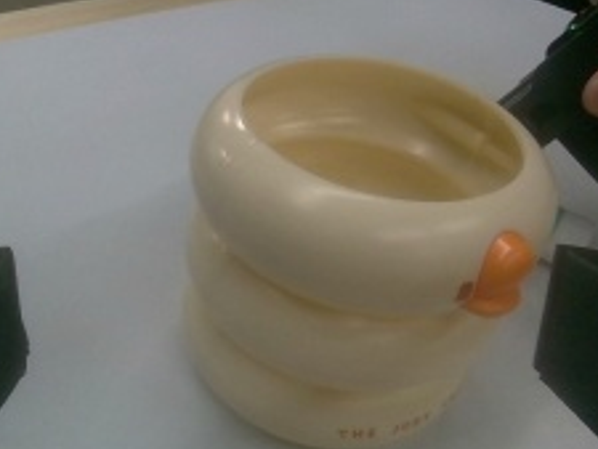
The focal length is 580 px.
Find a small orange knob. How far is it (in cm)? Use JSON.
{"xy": [511, 259], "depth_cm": 13.2}
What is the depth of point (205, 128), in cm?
16.2
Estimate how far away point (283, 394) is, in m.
0.172
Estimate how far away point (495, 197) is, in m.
0.138
